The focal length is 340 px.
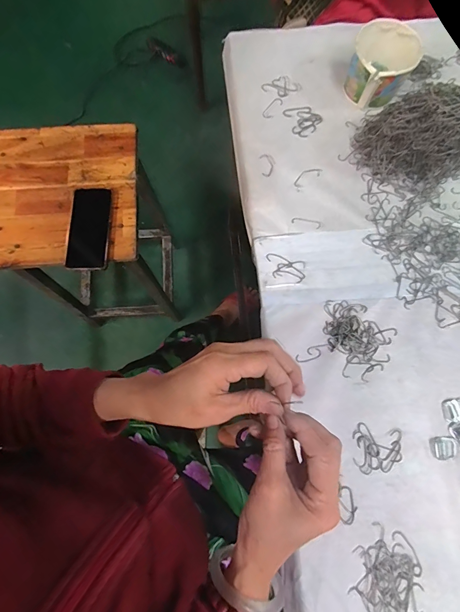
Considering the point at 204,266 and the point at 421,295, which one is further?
the point at 204,266

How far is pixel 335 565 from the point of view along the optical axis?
1.295 ft

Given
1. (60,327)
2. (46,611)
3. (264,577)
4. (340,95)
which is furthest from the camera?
(60,327)

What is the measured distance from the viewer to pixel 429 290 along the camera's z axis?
0.471m

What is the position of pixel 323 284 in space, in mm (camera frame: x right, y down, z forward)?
(129, -29, 471)

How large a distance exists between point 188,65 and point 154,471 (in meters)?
1.588

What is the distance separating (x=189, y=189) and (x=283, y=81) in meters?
0.889

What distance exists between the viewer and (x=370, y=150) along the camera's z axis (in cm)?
49.5

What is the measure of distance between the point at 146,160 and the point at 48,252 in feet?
3.335

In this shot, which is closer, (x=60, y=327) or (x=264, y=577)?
(x=264, y=577)

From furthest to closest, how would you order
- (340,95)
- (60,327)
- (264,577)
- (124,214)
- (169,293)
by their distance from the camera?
(60,327) → (169,293) → (124,214) → (340,95) → (264,577)

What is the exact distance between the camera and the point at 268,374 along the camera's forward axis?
0.868 feet

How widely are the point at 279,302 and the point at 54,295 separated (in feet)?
2.250

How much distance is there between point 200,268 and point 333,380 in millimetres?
895

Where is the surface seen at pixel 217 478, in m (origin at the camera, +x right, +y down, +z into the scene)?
(-0.018, 0.255, 0.504)

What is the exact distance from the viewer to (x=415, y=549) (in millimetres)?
401

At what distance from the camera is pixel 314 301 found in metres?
0.465

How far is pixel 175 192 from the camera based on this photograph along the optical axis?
56.21 inches

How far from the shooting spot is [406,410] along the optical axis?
0.434m

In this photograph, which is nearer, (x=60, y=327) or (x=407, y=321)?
(x=407, y=321)

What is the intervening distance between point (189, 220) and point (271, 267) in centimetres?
95.9

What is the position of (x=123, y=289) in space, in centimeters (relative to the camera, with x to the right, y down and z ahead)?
(-40.2, -6.1, 129.0)

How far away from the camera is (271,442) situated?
27.6 centimetres
